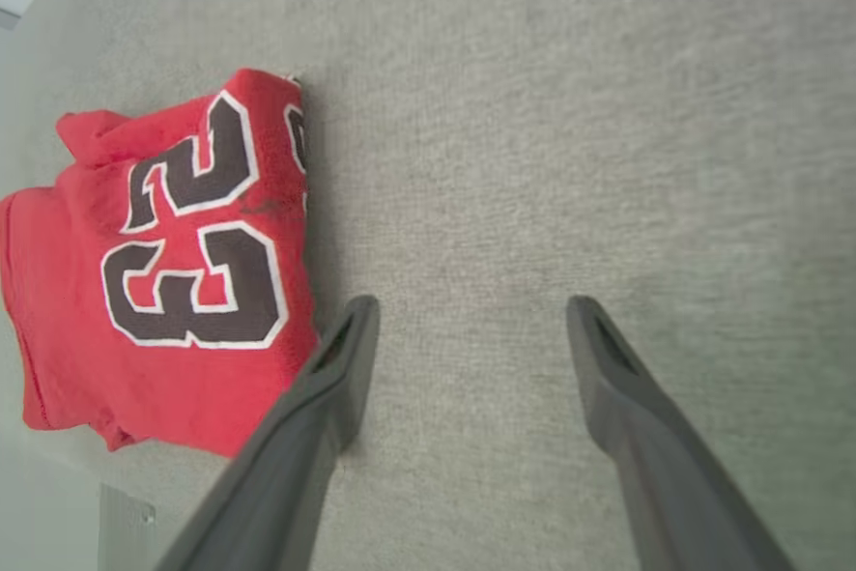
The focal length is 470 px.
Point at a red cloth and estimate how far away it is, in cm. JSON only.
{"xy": [164, 325], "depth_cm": 17.6}
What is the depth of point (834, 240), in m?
0.101
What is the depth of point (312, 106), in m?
0.184
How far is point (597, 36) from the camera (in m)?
0.127
